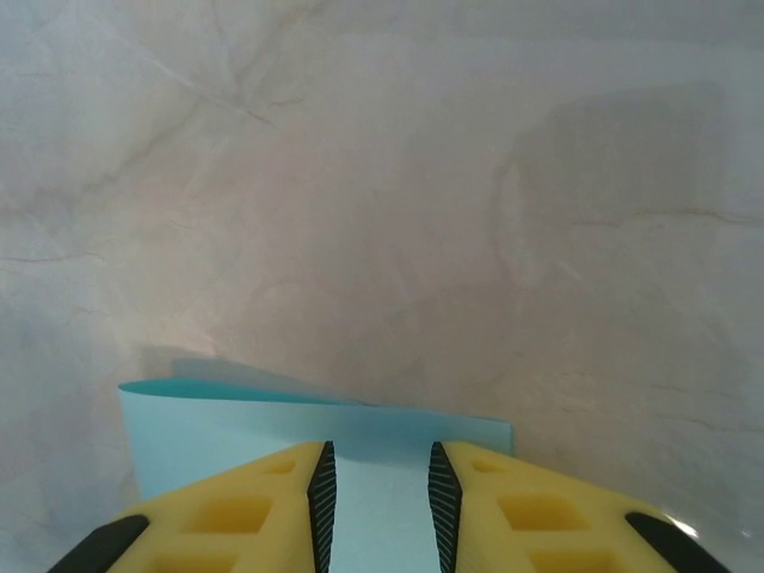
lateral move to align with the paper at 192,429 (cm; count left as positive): +5
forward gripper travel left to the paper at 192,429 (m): 0.02
